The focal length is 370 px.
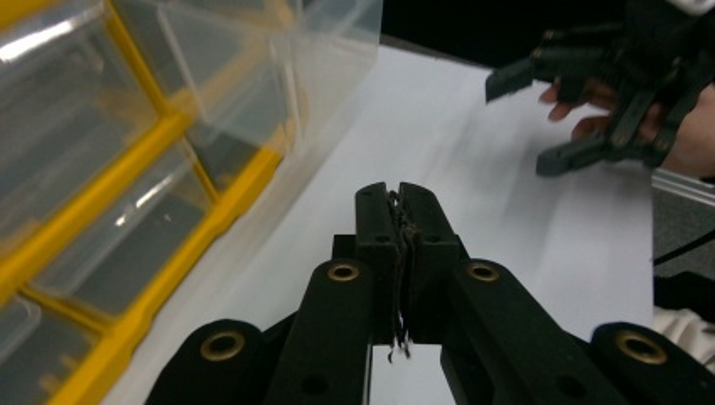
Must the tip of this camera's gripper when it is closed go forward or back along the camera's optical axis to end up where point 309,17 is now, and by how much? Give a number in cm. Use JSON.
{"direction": "forward", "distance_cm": 5.2}

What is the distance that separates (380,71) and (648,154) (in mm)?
306

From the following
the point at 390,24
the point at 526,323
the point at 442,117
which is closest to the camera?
the point at 526,323

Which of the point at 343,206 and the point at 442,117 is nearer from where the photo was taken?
the point at 343,206

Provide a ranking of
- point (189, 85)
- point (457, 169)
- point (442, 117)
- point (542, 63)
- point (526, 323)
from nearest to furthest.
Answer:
point (526, 323) < point (189, 85) < point (542, 63) < point (457, 169) < point (442, 117)

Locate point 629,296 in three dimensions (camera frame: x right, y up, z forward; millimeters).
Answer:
(213, -73, 284)

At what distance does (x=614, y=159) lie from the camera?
236mm

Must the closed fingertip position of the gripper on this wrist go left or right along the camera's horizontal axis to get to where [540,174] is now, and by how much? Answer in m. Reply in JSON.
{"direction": "right", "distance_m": 0.115}

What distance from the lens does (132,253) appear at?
0.814 feet

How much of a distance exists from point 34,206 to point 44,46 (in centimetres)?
8.0

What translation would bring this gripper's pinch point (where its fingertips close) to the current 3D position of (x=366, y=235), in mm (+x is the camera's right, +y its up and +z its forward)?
(-8, 0, -30)

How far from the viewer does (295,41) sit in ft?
0.532

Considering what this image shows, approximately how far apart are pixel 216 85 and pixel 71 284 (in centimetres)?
13.5

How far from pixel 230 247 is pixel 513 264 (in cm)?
24.1

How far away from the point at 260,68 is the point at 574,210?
300 mm

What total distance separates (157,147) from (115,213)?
0.155 ft

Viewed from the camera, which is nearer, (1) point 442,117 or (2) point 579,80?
(2) point 579,80

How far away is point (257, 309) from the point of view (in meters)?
0.285

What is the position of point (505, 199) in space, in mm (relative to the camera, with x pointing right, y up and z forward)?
(137, 3, 340)

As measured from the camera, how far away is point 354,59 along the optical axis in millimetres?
235

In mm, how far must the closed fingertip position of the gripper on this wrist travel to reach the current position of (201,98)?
153

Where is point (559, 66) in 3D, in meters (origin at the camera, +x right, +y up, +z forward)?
(0.153, 0.104, 0.276)

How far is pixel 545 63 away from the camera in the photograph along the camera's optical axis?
0.908 feet

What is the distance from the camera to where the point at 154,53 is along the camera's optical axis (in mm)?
192

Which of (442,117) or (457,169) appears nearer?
(457,169)

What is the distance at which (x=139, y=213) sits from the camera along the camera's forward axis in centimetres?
22.3

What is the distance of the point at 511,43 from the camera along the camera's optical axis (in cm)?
124.1
